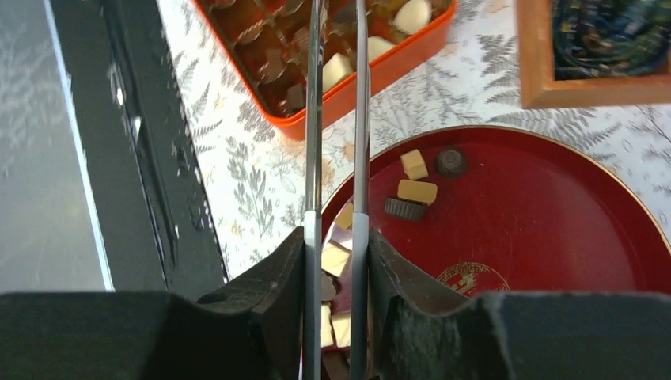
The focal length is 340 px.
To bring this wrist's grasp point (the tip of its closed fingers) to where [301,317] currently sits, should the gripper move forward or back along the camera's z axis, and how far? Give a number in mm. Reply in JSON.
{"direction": "back", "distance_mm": 42}

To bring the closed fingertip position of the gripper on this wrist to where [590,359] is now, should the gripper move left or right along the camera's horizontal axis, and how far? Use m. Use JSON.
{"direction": "right", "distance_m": 0.023}

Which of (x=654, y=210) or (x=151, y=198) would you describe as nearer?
(x=654, y=210)

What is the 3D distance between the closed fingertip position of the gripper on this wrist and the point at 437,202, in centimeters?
18.0

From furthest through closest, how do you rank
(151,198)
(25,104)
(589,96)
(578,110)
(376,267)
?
(25,104), (151,198), (578,110), (589,96), (376,267)

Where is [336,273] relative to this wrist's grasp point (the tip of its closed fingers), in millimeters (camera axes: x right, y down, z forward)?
(-1, 51, 149)

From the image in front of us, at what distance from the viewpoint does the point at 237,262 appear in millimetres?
331

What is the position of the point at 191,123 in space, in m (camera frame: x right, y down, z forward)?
(-0.152, -0.072, 0.350)

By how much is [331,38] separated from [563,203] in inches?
9.77

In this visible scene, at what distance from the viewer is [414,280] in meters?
0.09

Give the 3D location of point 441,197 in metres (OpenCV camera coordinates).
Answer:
(0.092, 0.003, 0.305)

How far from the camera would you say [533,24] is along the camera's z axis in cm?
27.5

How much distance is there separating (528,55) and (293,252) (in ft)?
0.93

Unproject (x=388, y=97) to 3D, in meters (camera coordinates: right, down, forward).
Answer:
(0.047, -0.091, 0.324)

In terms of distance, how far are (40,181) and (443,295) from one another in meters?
0.45

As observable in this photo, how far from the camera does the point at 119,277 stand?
0.34 metres

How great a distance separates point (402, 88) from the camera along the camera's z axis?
0.32 m

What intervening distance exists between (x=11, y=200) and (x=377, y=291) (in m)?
0.46

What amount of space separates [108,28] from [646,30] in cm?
49.1

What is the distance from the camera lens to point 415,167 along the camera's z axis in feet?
0.95

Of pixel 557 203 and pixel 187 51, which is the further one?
pixel 187 51

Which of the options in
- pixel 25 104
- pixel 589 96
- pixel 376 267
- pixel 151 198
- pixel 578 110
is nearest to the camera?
pixel 376 267

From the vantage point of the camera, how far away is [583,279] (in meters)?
0.28

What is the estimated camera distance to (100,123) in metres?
0.36

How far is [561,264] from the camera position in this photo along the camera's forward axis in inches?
11.35

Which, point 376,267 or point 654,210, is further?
point 654,210

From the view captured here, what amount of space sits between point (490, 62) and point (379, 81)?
10.5 cm
